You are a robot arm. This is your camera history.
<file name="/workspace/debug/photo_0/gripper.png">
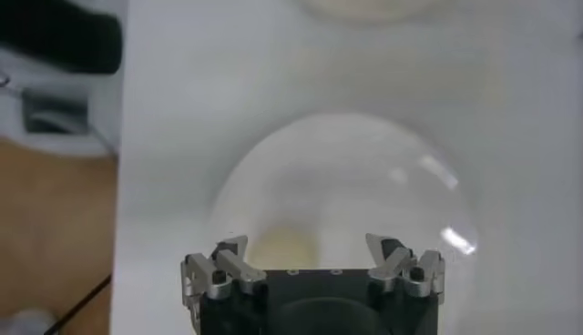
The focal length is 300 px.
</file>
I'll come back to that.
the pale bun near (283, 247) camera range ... 0.35 meters.
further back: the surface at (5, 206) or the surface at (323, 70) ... The surface at (5, 206).
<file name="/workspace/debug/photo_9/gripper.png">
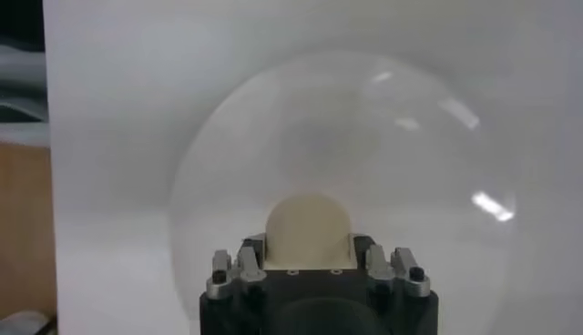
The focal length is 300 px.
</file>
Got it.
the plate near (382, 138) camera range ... 0.28 meters.
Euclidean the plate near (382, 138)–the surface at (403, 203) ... 0.06 meters.
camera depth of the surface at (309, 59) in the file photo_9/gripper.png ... 0.27 meters.
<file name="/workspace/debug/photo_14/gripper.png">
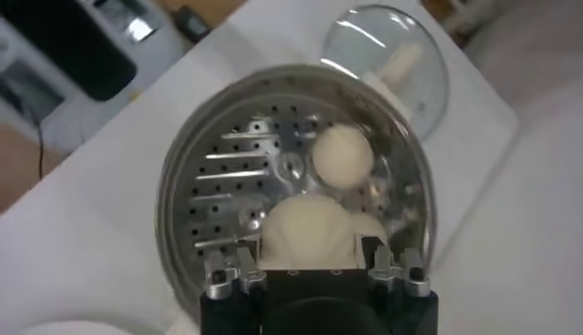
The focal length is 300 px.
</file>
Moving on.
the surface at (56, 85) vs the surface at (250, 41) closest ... The surface at (250, 41).
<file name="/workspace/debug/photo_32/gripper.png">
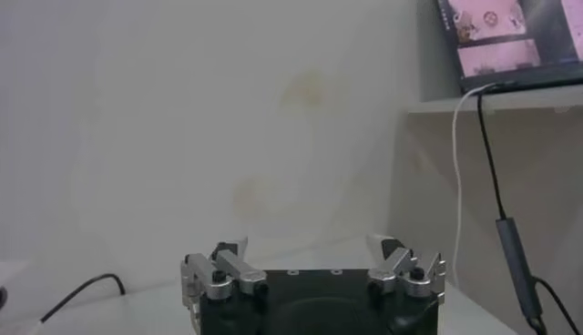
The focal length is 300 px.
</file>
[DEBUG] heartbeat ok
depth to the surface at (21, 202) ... 0.50 meters.
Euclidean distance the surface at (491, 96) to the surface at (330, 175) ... 0.30 meters.
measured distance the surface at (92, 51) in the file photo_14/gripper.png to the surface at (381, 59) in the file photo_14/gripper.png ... 0.77 meters.
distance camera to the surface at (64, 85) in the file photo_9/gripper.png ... 0.26 meters.
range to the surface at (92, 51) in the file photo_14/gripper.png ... 0.82 meters.
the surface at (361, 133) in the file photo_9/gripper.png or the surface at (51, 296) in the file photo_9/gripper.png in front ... The surface at (361, 133) in the file photo_9/gripper.png.
